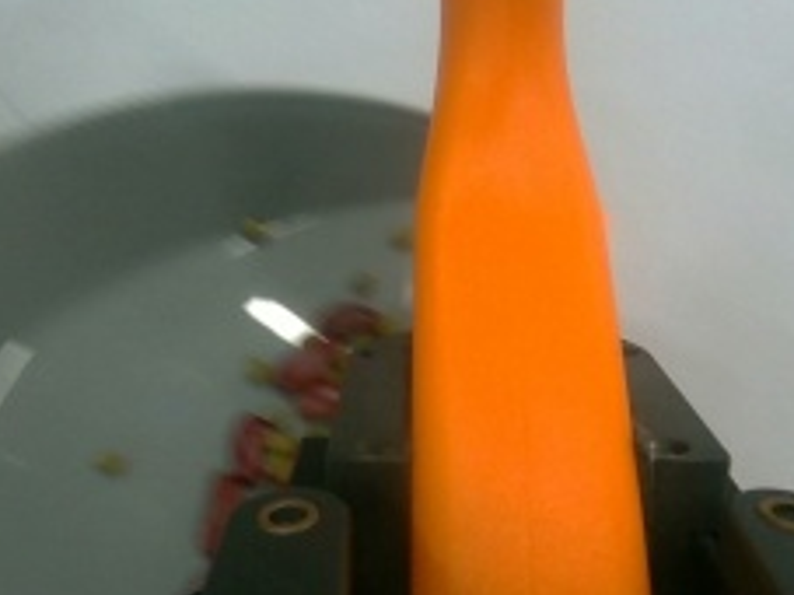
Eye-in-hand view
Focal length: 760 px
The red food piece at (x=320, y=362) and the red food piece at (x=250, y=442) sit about 2.4 cm from each other.
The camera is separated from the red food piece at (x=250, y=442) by 16.5 cm.
